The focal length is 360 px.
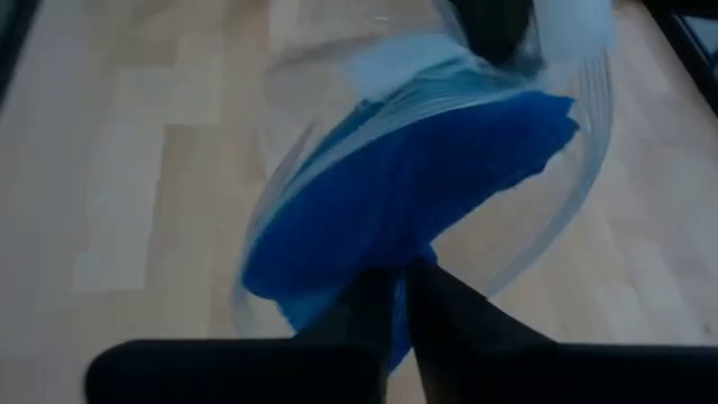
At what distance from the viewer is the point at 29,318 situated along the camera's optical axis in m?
0.225

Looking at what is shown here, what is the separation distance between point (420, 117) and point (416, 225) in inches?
1.11

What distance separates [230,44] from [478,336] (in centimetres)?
36.8

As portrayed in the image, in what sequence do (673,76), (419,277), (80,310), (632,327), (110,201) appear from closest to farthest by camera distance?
(419,277) < (80,310) < (110,201) < (632,327) < (673,76)

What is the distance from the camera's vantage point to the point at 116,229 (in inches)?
10.12

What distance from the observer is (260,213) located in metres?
0.281

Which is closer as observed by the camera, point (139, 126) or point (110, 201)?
point (110, 201)

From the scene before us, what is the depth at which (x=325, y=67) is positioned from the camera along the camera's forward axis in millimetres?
357

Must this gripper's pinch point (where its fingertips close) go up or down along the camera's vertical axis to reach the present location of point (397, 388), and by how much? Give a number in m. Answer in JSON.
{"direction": "down", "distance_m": 0.105}

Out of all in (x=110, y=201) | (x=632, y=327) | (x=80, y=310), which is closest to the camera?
(x=80, y=310)

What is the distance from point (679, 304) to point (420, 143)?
35.0 centimetres

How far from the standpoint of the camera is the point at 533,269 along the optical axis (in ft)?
0.985

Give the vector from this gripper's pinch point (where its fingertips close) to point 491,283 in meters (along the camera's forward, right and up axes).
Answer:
(0.179, 0.092, -0.044)

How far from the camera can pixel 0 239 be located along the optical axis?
24.2 cm

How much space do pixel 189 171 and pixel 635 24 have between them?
1.920ft

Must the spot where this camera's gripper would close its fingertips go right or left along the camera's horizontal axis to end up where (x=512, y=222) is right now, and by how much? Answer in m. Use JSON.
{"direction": "right", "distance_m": 0.120}

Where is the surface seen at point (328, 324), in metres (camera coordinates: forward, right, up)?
(0.063, -0.006, -0.021)

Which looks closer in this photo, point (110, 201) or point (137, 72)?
point (110, 201)

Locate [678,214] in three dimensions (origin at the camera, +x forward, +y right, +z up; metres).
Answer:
(0.354, 0.309, -0.011)

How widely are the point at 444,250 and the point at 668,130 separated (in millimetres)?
321

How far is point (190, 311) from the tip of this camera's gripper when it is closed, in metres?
0.190

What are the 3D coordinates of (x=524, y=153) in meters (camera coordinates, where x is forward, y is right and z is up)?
(0.100, 0.045, 0.014)

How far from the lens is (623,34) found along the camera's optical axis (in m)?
0.473

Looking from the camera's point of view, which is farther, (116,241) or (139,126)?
(139,126)

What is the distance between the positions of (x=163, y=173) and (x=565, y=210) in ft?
1.131

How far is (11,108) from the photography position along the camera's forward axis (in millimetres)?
283

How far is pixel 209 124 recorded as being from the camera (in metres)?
0.307
